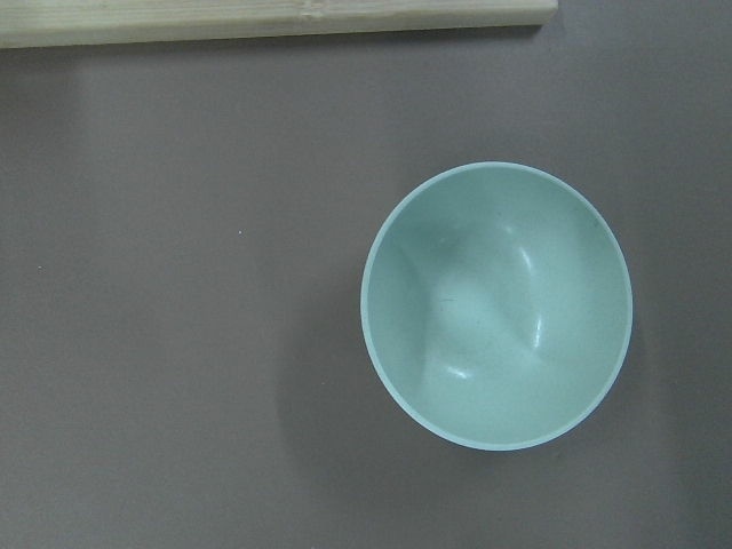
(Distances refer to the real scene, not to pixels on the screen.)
Q: Give me the direct distance from the point at column 498, row 17 to the point at column 78, row 525.
A: 13.8 inches
Q: Give me the direct distance from the point at column 268, row 254 to the point at column 178, row 44.
A: 4.8 inches
Q: Give me the direct distance from the point at column 563, row 509 to the point at column 508, row 241.
A: 6.2 inches
Q: Would you say the point at column 563, row 509 is behind the point at column 78, row 525, depth-wise, from the camera's view?
A: yes
